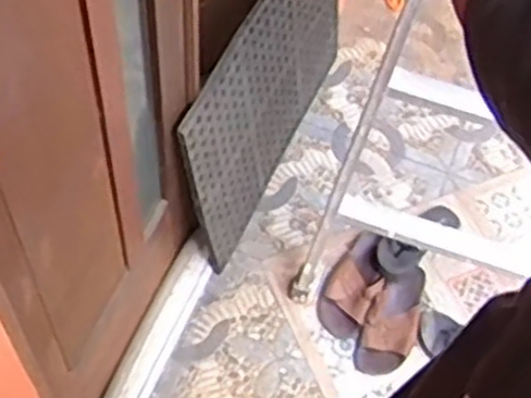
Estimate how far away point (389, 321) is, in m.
1.758
